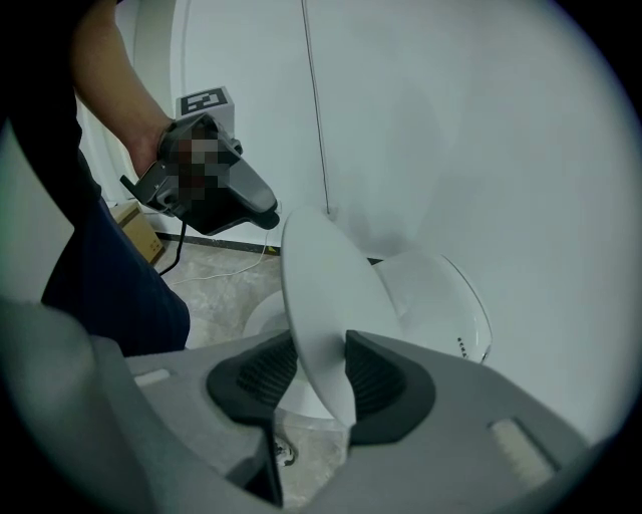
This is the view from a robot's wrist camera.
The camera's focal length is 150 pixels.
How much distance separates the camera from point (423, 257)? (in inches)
15.2 inches
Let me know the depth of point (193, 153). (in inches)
3.9 inches
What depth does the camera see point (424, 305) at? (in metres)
0.364 metres
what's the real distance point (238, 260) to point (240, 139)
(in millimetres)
859 millimetres
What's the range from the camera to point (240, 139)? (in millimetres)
656 millimetres
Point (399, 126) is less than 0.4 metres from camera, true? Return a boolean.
false
